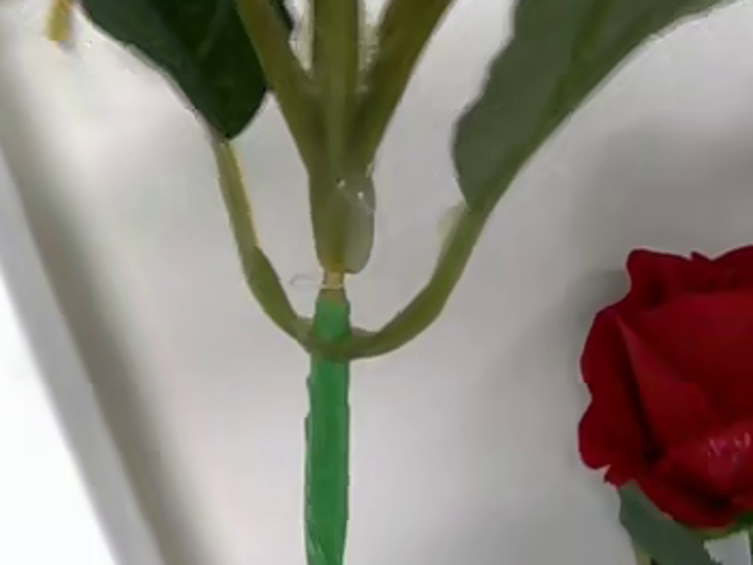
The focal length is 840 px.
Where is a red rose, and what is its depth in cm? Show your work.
Pixel: (721, 390)
Edge pixels: (712, 260), (712, 527)
Span in the image = 527 - 260 = 267 px
Physical span ~ 6.9 cm
Depth = focal length * physical span / span in the image = 840 * 6.9 / 267 = 21.7 cm
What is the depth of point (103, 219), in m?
0.242
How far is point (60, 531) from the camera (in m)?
0.211
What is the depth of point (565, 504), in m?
0.260
